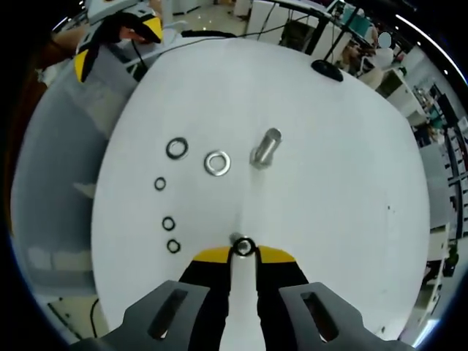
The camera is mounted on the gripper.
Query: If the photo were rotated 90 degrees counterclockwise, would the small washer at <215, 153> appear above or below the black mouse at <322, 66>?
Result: below
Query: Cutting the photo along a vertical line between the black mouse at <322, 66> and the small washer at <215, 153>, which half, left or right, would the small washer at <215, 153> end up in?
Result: left
